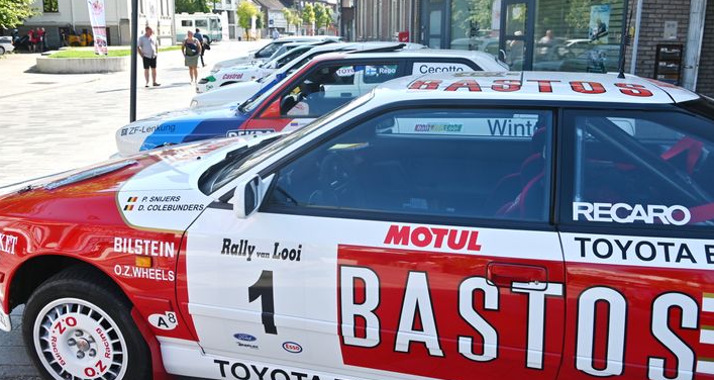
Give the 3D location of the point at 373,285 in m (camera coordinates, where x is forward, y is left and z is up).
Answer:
(2.60, -0.07, -0.39)

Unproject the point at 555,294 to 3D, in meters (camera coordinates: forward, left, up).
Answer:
(2.42, -0.75, -0.40)

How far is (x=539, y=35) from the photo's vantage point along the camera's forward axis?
12653 mm

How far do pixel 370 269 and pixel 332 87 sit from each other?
3.90 m

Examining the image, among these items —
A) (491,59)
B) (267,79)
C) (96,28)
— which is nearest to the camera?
(491,59)

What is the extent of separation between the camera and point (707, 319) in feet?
7.58

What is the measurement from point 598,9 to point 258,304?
401 inches

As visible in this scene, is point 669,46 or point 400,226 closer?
point 400,226

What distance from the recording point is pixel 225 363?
2.92 meters

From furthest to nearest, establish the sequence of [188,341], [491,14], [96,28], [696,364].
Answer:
[96,28]
[491,14]
[188,341]
[696,364]

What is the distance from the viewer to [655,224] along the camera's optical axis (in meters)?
2.47

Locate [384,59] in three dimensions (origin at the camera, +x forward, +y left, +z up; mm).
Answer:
(6131, -262, 1256)

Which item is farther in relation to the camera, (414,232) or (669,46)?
(669,46)

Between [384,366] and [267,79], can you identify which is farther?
[267,79]

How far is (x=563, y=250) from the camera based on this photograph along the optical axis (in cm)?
244

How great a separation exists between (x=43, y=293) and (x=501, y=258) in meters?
2.16

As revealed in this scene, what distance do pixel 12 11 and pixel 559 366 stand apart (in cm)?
3664

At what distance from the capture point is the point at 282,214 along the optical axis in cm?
276

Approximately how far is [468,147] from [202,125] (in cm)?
348

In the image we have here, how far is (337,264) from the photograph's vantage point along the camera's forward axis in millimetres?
2622

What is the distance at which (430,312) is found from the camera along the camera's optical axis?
2.56 meters

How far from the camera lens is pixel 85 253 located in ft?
9.75

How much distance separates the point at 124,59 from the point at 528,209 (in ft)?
84.3
